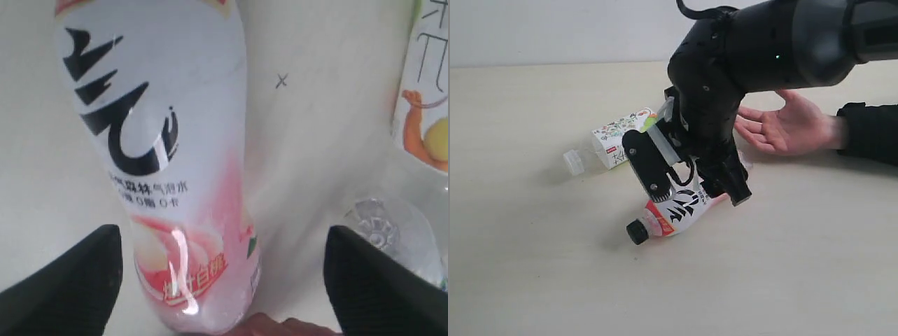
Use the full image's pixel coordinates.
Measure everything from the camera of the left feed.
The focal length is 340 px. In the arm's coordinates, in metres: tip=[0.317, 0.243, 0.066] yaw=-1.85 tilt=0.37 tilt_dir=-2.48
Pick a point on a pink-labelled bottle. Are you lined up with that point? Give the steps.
Pink-labelled bottle: pixel (162, 140)
Spot straight below the gripper: (204, 203)
Error right in the picture ≈ -0.015 m
Error up in the picture ≈ 0.032 m
Picture right, in the arm's axes = (cos(yaw), sin(yaw)) = (cos(-1.85), sin(-1.85)) = (-0.276, -0.961)
Picture up, in the arm's axes = (-sin(yaw), cos(yaw)) = (0.961, -0.276)
Move = error right · picture right + error up · picture up = -0.015 · (-0.276, -0.961) + 0.032 · (0.961, -0.276) = (0.035, 0.006) m
Goal = tip + move = (0.317, 0.243) + (0.035, 0.006) = (0.352, 0.249) m
Distance to move = √(0.035² + 0.006²) = 0.036 m
Lined up (within 0.02 m)? 0.036 ≥ 0.02, so no
